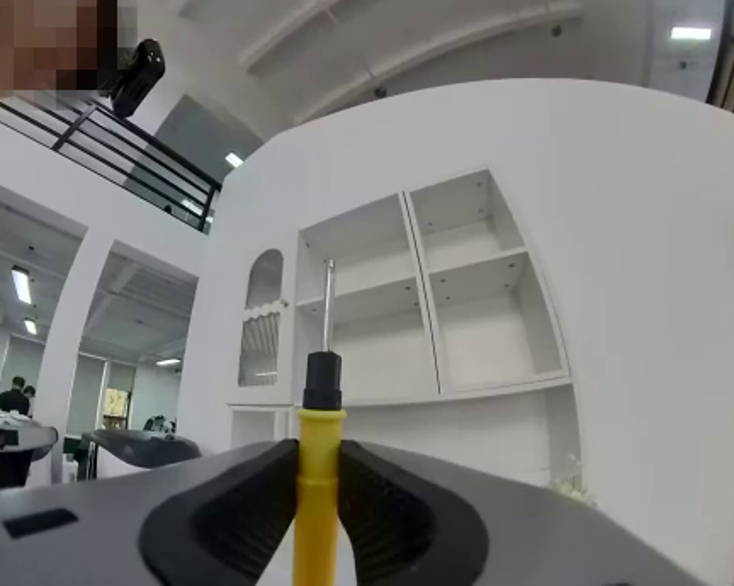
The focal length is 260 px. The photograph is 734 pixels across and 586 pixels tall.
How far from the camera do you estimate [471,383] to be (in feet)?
2.447

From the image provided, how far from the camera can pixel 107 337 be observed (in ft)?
11.202

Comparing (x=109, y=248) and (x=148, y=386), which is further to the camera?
(x=148, y=386)

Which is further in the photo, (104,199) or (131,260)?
(131,260)

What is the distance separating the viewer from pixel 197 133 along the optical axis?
11.119ft

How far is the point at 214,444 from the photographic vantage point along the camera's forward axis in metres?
1.104

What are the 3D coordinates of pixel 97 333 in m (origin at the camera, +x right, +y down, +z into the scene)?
(-5.045, 0.657, 3.201)

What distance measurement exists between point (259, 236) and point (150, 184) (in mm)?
1537

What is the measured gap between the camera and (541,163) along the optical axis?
899mm

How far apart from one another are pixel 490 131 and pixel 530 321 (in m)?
0.911

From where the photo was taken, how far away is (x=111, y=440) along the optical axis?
67.0 centimetres

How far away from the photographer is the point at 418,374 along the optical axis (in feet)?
2.655

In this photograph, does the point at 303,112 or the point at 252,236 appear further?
the point at 303,112

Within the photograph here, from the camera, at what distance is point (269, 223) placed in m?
1.590

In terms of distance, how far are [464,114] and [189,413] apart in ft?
7.853

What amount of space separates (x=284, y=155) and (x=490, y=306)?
6.265ft

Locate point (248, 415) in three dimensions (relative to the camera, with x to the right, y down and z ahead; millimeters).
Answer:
(-416, 439, 787)

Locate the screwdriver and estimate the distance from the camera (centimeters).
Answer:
[315, 503], 8.9 centimeters
